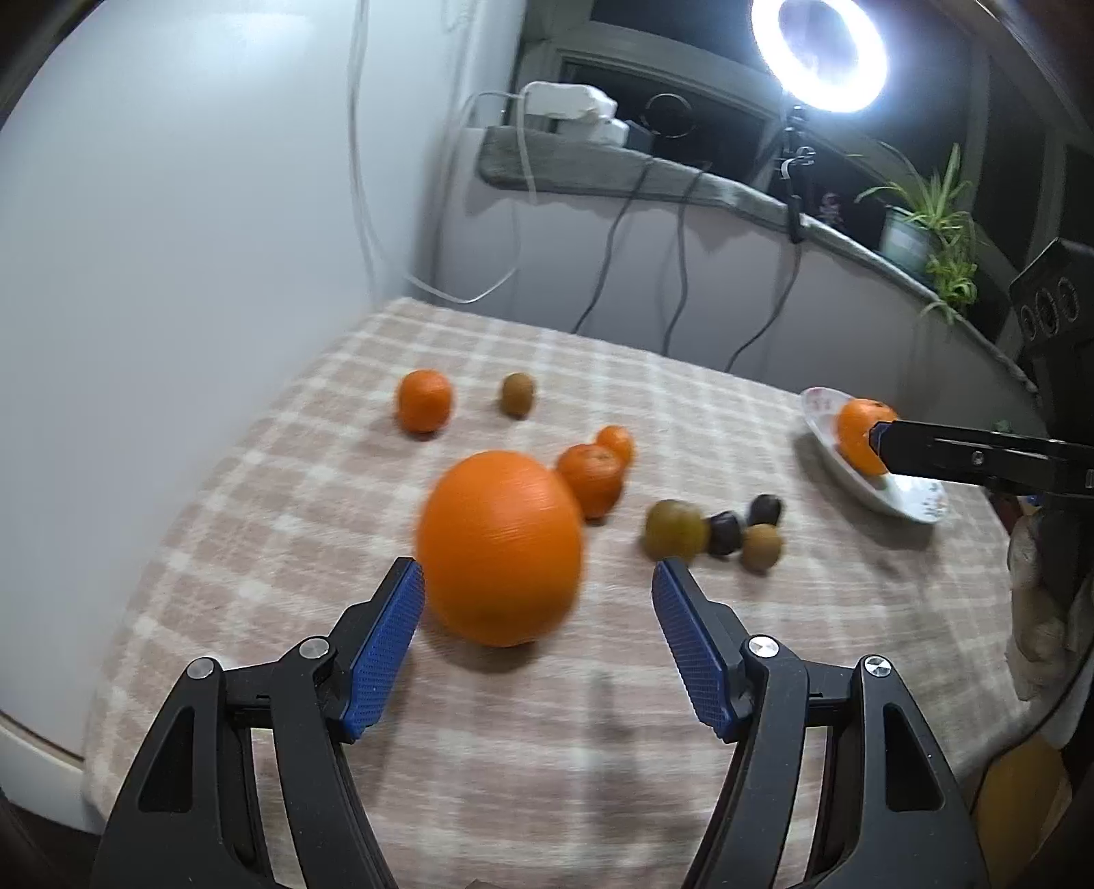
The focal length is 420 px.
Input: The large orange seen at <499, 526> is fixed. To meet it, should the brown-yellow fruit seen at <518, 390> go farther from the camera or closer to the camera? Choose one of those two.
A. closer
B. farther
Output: A.
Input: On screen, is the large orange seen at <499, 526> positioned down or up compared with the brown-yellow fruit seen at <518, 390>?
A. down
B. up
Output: A.
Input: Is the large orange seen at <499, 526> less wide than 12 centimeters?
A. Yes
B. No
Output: A.
